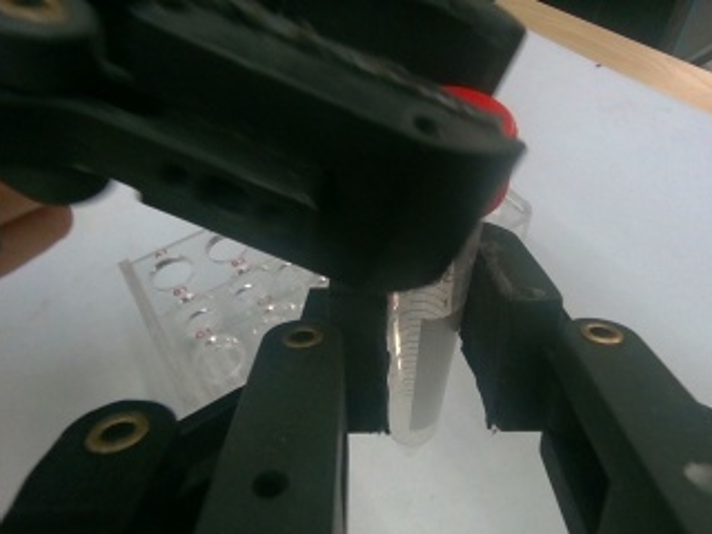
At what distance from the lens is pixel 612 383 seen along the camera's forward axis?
0.06 m

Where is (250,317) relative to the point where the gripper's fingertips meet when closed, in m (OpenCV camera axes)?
(-0.056, 0.012, 0.074)

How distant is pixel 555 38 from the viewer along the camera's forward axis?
0.49m

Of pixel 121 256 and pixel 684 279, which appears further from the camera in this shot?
pixel 121 256

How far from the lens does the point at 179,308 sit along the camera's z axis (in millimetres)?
188

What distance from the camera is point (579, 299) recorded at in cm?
25.4

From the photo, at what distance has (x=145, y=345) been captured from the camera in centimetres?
25.9

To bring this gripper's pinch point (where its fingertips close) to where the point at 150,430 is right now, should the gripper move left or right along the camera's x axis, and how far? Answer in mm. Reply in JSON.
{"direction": "left", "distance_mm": 41}

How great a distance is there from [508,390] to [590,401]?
0.02 m

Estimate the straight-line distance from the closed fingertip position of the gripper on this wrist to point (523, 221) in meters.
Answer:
0.11

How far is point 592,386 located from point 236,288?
0.502 ft

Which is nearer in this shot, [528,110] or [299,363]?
[299,363]

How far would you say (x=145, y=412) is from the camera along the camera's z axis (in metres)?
0.06

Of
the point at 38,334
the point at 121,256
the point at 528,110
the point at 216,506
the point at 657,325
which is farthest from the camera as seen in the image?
the point at 528,110

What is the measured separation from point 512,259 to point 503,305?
0.01 m

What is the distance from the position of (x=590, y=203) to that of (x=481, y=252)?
9.95 inches

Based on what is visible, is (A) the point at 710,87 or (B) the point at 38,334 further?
(A) the point at 710,87

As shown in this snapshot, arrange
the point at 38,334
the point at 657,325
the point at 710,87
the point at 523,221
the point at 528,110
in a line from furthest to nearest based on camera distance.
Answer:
the point at 710,87
the point at 528,110
the point at 38,334
the point at 657,325
the point at 523,221

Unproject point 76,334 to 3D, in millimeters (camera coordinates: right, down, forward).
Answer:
(-149, 36, 268)

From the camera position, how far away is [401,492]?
0.20 meters

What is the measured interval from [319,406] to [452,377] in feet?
0.60

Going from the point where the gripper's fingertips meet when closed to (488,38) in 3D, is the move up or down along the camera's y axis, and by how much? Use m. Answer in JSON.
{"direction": "up", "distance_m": 0.047}

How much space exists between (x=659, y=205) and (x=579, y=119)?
102 millimetres

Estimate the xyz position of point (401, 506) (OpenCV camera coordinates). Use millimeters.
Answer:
(19, 98, 197)

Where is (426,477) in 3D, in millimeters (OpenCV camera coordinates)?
(30, 89, 204)

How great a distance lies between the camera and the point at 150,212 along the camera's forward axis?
0.33 metres

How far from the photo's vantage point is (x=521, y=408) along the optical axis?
0.267 feet
